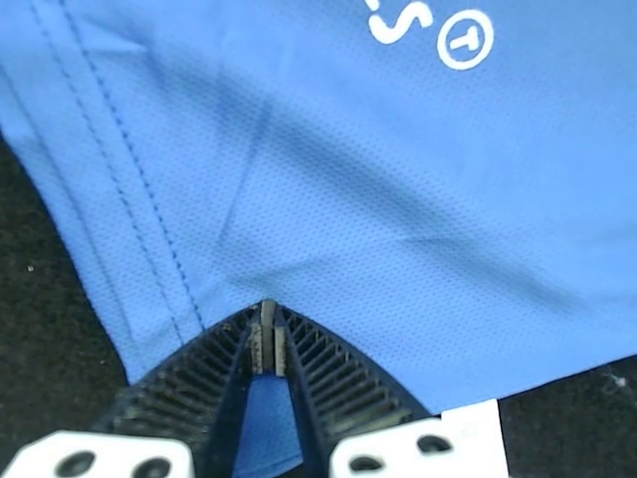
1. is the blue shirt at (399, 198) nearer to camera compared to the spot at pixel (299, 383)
no
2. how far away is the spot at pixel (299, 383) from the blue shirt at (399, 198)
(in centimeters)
6.0 centimeters
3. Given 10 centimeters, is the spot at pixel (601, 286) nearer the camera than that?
no
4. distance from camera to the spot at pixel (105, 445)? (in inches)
2.8 inches
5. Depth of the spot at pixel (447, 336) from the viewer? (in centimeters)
13.3 centimeters
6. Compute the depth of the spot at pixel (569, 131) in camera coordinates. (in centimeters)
13.7 centimeters
